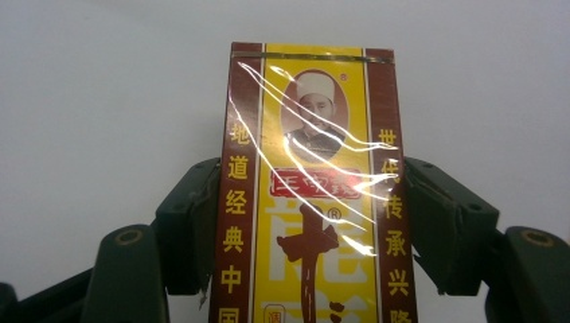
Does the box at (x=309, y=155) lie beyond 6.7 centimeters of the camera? Yes
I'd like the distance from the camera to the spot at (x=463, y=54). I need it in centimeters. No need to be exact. 18
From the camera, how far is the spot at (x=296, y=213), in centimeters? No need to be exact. 8
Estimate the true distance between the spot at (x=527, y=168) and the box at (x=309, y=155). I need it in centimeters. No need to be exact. 14
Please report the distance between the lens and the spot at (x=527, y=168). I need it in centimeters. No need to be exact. 16
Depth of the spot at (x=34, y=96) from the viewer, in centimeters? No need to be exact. 16
